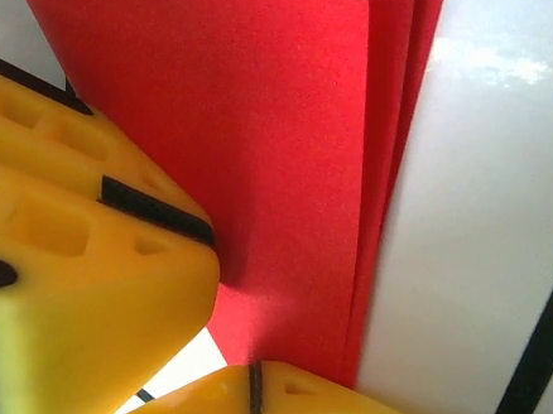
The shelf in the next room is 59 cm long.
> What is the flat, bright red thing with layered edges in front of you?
It looks like folded red paper.
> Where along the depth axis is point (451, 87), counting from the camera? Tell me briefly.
The distance from the camera to point (451, 87) is 6 cm.
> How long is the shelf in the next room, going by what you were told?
The shelf in the next room is 59 cm long.
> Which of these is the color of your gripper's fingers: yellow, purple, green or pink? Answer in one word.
Yellow
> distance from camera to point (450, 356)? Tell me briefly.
The picture puts point (450, 356) at a depth of 7 cm.
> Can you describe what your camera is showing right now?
Your yellow gripper fingers with black strips are close to a folded red sheet lying on a shiny white surface with black lines.
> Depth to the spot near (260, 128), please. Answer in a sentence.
The estimated depth of the spot near (260, 128) from the camera is 8 cm.
